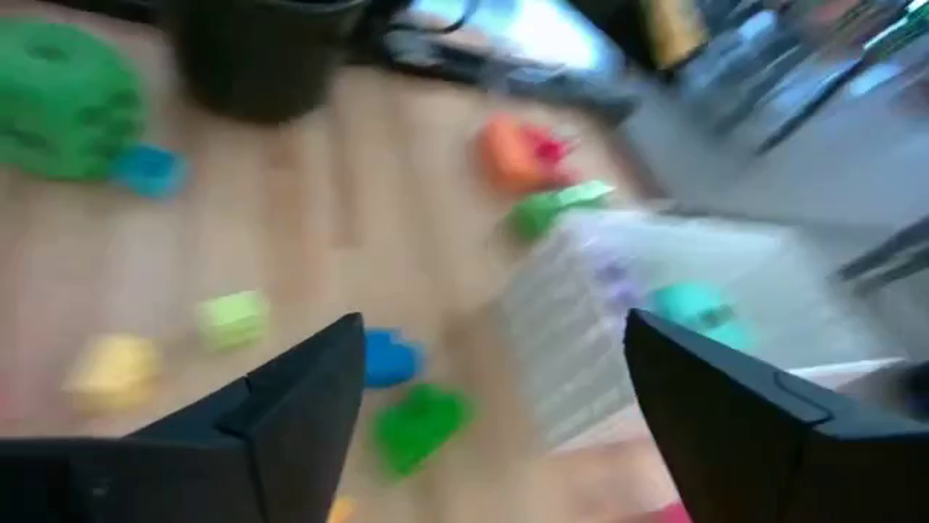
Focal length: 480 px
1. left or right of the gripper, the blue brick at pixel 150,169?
left
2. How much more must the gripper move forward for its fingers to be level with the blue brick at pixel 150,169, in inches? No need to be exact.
10
